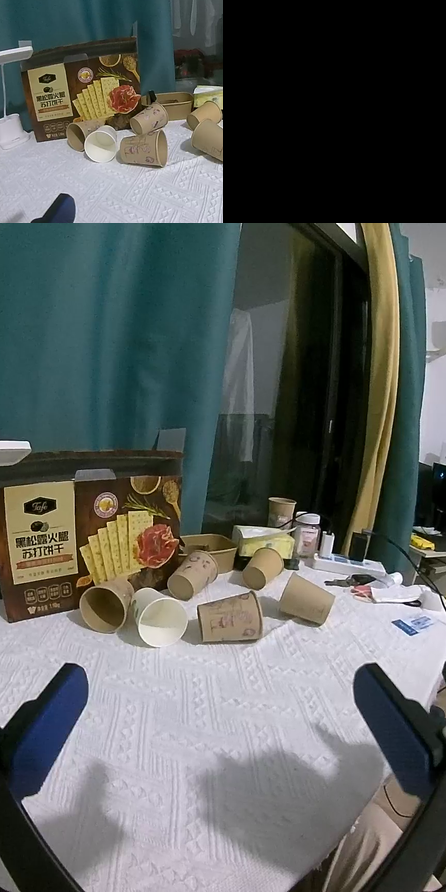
> Which is farther away in this picture, the printed brown cup at (144,148) or the white cup at (101,143)?
white cup
> Find the distance between the point at (27,42) and the camera. [centimeters] Just the number.
62.0
> Could you check if the plain brown cup at (215,141) is closer to the camera than 20 centimeters? Return a boolean.
False
> How far is the point at (2,140) from me, looking through this camera (centimeters)? Just the number.
62.8
> Depth of the point at (133,171) from the viewer (centimeters)? Just the number.
41.9
> How far is the point at (138,13) from where the picture was taken (centimeters)? Just the number.
61.0
> How far is the plain brown cup at (215,141) from the printed brown cup at (144,148) (centimeters)? Just the number.
14.1
> How far back from the lens is the point at (128,188) (centimeters)? Just the number.
37.0
